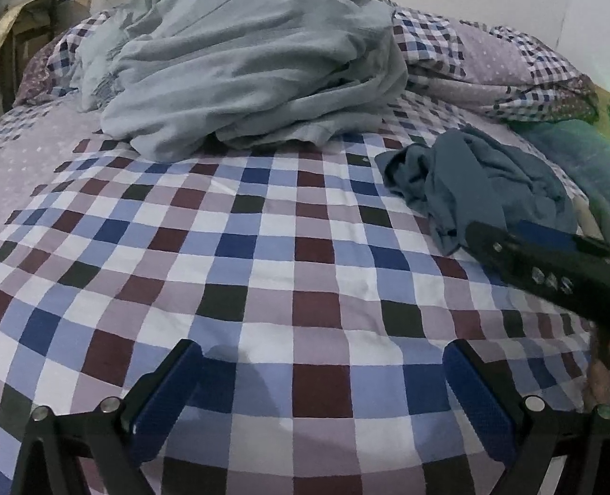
The range from the camera to the spot at (545, 175) is 11.2in.
Of the spot at (171, 399) and the spot at (440, 76), nearest the camera position is the spot at (171, 399).
The scene depth at the spot at (234, 428) is 3.7in.
Taking depth into account, the spot at (545, 175) and the spot at (400, 151) are 9.4in apart.
From where the picture was taken, the spot at (348, 311) is about 6.0in away.
The distance of the spot at (348, 311) from the spot at (312, 79) is about 9.3in.
The camera's distance to the spot at (312, 79) comes out to 10.4in.
The straight-line distance between the spot at (440, 76) and the spot at (234, 428) is 30.5in.
